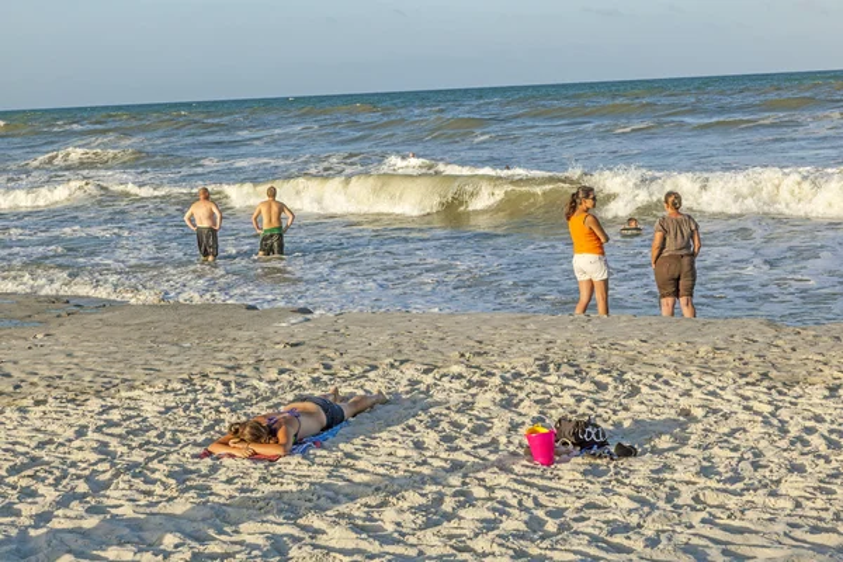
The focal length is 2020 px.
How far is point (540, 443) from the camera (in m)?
11.21
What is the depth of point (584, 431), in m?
11.49
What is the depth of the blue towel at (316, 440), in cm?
1246.6
